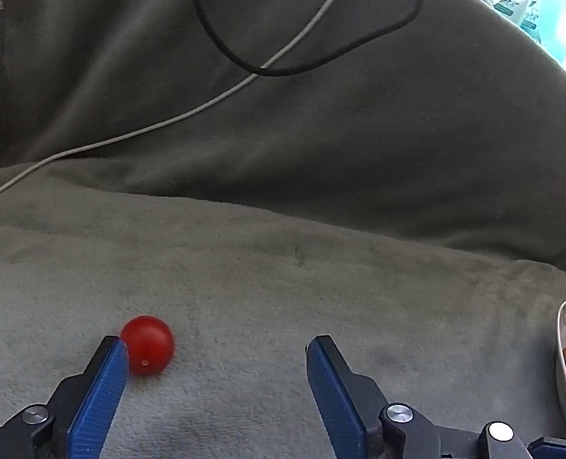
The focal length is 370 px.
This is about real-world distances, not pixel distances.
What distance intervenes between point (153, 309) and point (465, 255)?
0.876 ft

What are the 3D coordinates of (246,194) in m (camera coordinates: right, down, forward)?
(-0.026, -0.025, 0.258)

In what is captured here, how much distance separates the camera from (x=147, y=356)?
0.434 feet

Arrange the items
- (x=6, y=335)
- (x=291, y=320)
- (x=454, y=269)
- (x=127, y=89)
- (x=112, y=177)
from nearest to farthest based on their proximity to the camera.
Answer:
(x=6, y=335), (x=291, y=320), (x=127, y=89), (x=112, y=177), (x=454, y=269)

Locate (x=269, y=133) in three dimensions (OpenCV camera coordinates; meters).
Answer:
(-0.008, -0.065, 0.242)

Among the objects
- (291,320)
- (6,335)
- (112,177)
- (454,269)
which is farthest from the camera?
(454,269)

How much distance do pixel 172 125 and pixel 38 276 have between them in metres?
0.137

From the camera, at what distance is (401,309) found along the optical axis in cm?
22.3

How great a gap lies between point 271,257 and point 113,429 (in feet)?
0.427

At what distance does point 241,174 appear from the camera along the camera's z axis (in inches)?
9.84

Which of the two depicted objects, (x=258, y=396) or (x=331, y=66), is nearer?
(x=258, y=396)

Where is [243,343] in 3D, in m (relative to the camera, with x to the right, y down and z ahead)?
(-0.018, 0.055, 0.168)

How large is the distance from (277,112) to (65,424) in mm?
218

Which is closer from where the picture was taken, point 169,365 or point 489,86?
point 169,365

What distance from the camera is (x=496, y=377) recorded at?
20.8 cm

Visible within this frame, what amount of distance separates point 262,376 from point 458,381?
0.421 ft

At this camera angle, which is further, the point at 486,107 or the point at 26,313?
the point at 486,107

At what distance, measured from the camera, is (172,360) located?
149mm

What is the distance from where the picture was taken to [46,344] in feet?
0.423

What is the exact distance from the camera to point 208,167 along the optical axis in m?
0.245

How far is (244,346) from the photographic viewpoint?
0.167 m

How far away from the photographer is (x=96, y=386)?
79mm

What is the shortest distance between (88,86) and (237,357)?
0.189 metres
